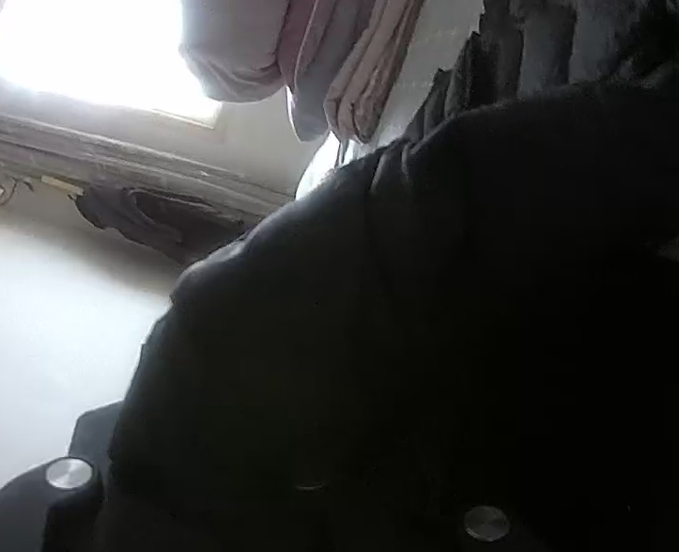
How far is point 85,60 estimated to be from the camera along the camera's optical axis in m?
2.45

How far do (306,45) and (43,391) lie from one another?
115.0 centimetres

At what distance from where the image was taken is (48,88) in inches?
96.40

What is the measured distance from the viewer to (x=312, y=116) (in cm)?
112.2

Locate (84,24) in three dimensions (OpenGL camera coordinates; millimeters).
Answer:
(-1184, 1216, -2403)

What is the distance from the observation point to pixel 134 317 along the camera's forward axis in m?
2.13

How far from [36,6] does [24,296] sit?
1.55 m

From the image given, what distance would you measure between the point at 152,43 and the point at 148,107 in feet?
1.03

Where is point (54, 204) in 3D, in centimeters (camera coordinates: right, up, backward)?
(-139.1, 34.4, -258.8)

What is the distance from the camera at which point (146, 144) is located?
8.474ft

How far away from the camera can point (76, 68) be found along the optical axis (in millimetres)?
2449

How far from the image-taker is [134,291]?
2349 mm

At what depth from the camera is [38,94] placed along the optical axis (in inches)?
96.53

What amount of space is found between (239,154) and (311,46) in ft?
5.71

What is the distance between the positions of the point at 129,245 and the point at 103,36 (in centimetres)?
104.6

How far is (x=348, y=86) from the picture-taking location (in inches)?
39.51

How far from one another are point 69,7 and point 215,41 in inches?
78.92

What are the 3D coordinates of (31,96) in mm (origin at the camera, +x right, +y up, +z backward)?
(-1487, 884, -2450)
